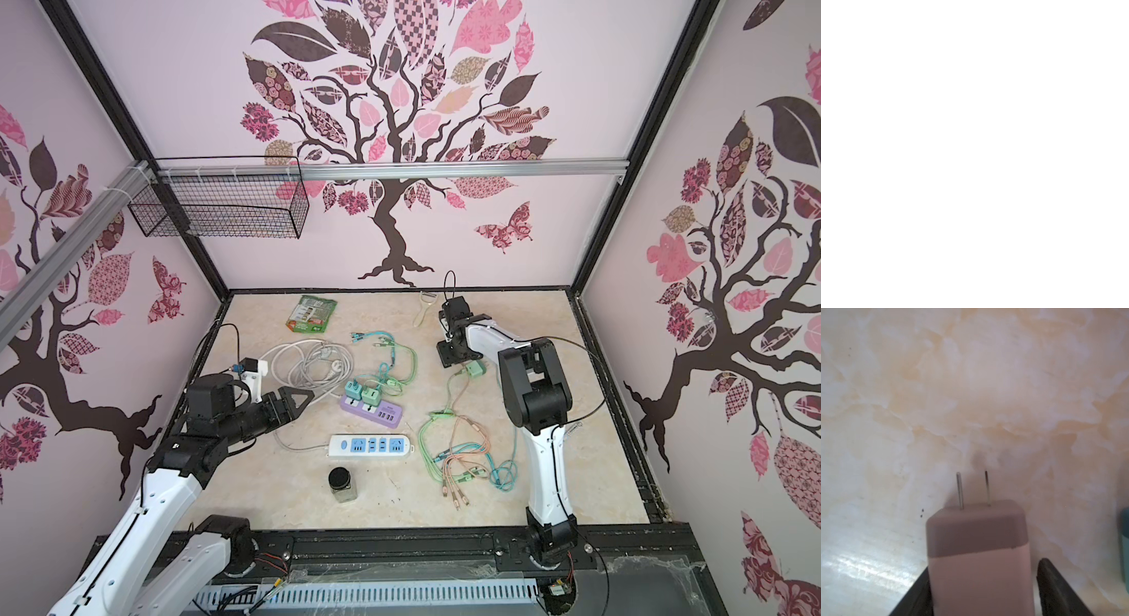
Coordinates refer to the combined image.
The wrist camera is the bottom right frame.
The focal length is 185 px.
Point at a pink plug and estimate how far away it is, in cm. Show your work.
Location: (980, 565)
Endpoints: (927, 559), (1029, 551)
Span in pixels = sqrt((1029 - 927)**2 + (559 - 551)**2) = 102 px
Physical span ~ 4.0 cm
Distance = focal length * physical span / span in pixels = 185 * 4.0 / 102 = 7.3 cm
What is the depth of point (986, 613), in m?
0.071
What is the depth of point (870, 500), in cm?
9.6
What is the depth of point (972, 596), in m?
0.071
